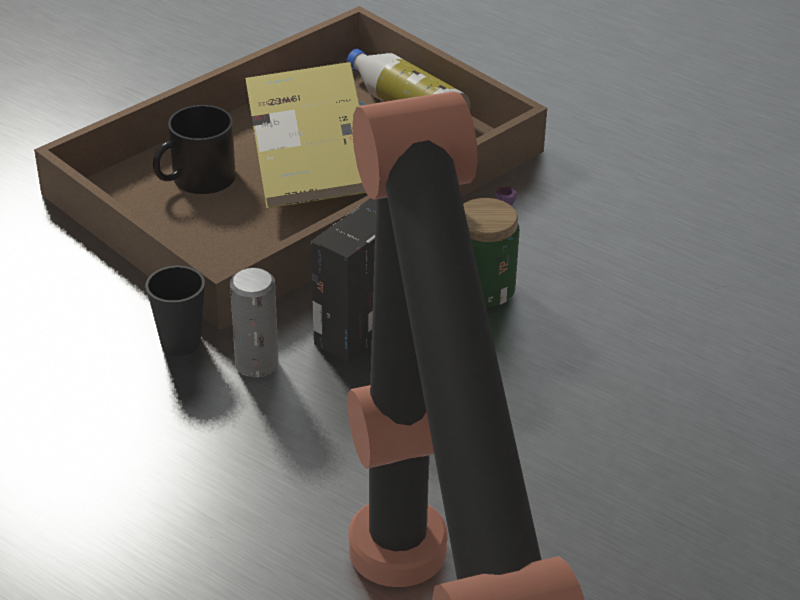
[request] Nearer to camera: the nut located at (506,195), or the cup located at (177,307)? Format: JSON
[reply] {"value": "cup"}
[request] Which is nearest the camera out of the book located at (305,134) and the point at (147,559)? Format: JSON
[reply] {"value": "point at (147,559)"}
[request] If I'm looking through this camera, how far away is the can located at (254,322)? Measure in m. A rough figure will do. Format: JSON
[reply] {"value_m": 1.9}
[request] Find which of the point at (445,538) and the point at (762,79) lies farther from the camera. Format: JSON
[reply] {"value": "point at (762,79)"}
[request] Depth reading at the point at (379,68)? Measure in m. A rough figure will do. Format: JSON
[reply] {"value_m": 2.4}
[request] What distance separates the point at (442,86) from the camera? Measure in m. A rough figure will do. Format: JSON
[reply] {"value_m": 2.4}
